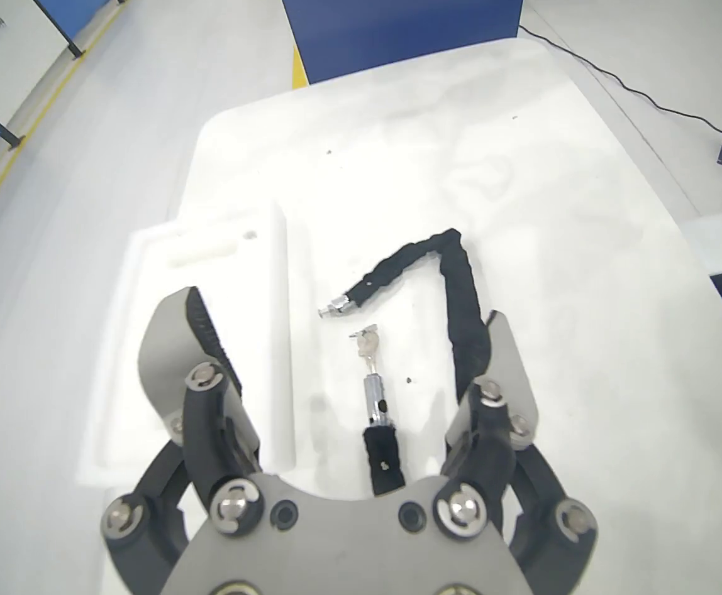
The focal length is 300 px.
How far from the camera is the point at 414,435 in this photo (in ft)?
0.826

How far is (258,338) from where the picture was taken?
280 mm

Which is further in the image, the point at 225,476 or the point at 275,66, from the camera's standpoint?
the point at 275,66

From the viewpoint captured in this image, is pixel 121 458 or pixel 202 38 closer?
pixel 121 458

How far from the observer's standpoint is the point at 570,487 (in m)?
0.215

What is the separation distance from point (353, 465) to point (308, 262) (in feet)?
0.721

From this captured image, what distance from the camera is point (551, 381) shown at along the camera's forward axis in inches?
9.91

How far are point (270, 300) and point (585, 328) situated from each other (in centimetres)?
29.4

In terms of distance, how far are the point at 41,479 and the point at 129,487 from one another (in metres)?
1.223

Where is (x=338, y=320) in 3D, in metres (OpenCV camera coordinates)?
(-0.023, 0.024, 0.315)

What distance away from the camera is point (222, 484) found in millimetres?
65

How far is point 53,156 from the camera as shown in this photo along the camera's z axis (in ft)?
6.226

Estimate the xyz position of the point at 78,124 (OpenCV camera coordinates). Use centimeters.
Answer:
(-207.4, -128.5, 202.2)

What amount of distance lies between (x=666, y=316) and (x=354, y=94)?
0.505 meters

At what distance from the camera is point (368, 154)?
1.382 feet

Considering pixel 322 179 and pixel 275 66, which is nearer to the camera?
pixel 322 179

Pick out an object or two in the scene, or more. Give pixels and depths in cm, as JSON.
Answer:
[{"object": "key", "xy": [368, 343], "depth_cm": 29.3}]

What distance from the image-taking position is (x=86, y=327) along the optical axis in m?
1.164
